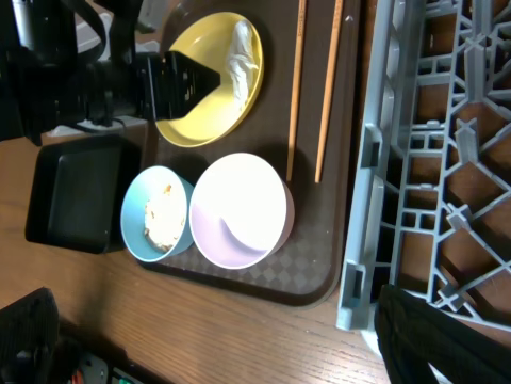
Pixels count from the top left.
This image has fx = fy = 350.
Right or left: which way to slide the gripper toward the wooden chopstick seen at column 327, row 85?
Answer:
Right.
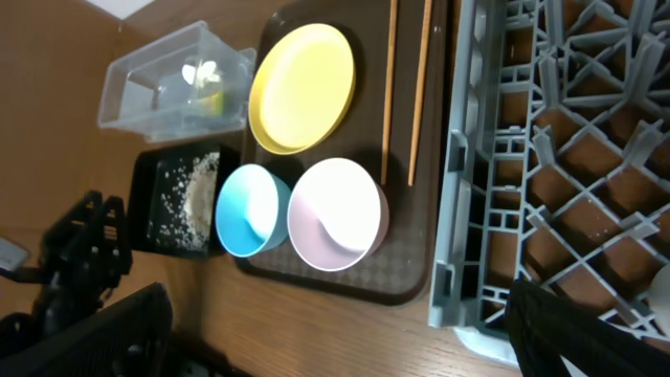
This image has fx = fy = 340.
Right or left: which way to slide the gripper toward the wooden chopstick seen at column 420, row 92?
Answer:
Right.
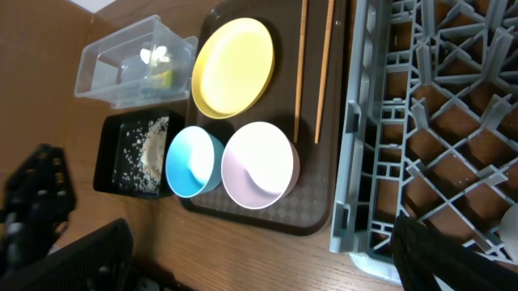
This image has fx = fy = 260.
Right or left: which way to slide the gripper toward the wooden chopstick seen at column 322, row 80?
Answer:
Right.
